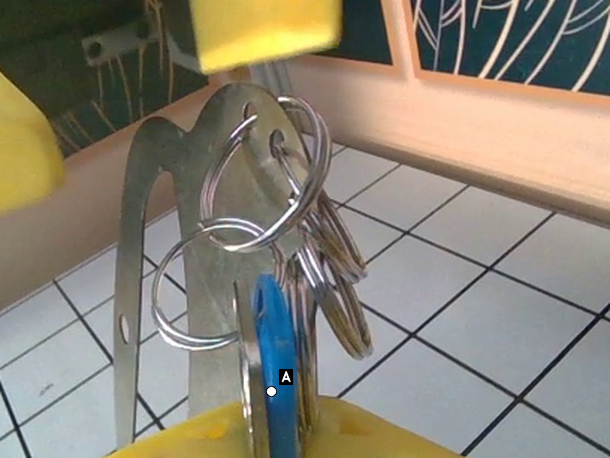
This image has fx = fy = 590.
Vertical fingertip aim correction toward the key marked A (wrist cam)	up
